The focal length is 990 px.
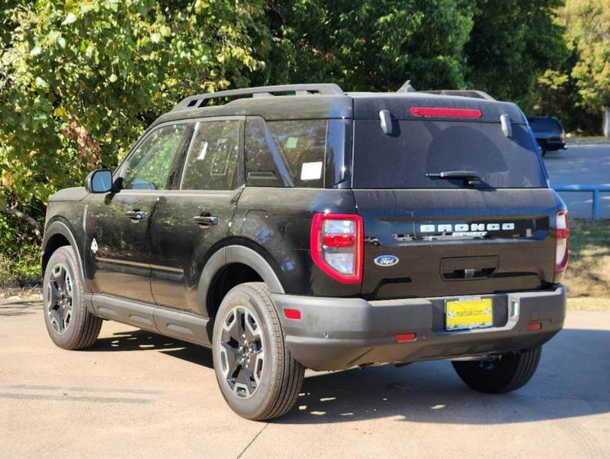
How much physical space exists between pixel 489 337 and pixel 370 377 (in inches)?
63.4

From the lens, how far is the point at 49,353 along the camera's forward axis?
7971 mm

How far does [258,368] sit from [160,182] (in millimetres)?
1792

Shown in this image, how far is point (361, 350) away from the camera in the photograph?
17.9 feet

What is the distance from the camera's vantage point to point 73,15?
30.1ft

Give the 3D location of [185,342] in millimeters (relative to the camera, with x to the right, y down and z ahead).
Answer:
(-1046, 989, 8683)

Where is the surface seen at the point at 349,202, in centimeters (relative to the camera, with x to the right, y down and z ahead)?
(24, -15, 541)

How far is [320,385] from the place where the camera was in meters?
6.96

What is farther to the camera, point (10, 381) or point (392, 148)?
point (10, 381)

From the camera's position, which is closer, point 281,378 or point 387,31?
point 281,378

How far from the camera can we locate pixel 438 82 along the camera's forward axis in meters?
20.5

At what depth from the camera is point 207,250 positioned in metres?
6.22

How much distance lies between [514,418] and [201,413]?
6.31 ft

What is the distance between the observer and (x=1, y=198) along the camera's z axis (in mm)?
11948

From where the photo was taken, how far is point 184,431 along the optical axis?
5.68 meters

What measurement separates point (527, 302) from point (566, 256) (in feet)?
1.86

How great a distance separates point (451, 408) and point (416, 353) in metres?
0.88

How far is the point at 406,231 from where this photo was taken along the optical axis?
5526 millimetres

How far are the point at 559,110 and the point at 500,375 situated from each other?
187 ft

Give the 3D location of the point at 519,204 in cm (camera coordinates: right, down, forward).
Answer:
(130, -15, 600)

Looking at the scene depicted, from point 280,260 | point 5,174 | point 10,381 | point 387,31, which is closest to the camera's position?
point 280,260

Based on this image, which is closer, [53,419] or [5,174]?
[53,419]

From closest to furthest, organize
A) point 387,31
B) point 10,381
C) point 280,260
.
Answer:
point 280,260, point 10,381, point 387,31
